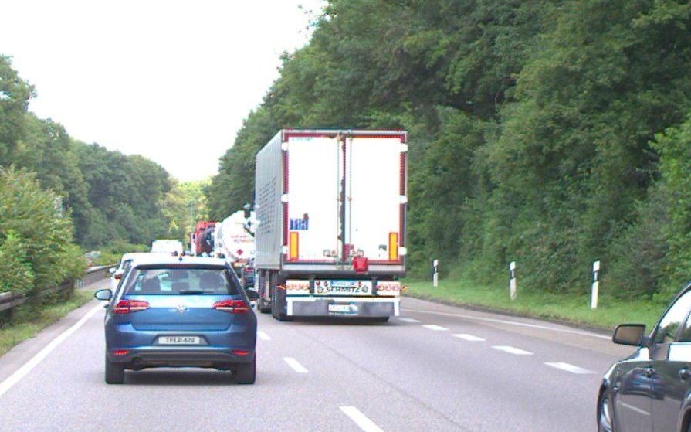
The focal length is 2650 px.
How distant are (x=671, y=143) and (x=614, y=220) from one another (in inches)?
163

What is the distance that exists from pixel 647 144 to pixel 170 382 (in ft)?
132

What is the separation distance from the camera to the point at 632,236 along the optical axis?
67190mm

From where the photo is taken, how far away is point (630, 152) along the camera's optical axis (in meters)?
70.9

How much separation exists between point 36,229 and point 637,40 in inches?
728

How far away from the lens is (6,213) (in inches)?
2028

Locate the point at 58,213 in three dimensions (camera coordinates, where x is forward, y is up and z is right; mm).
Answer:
(52698, 42, -5745)

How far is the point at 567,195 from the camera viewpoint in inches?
3072

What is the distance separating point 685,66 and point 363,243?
13.2 m

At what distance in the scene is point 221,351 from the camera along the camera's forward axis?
93.8 feet

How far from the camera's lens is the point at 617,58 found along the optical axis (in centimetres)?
6340

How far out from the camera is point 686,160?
64.3 m

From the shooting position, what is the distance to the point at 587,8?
7383 centimetres

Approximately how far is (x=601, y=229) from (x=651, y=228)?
992 centimetres

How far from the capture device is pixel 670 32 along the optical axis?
63519mm

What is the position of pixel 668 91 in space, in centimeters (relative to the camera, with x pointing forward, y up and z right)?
(6267, 289, 755)

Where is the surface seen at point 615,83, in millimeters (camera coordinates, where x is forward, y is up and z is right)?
(63634, 3131, 6427)
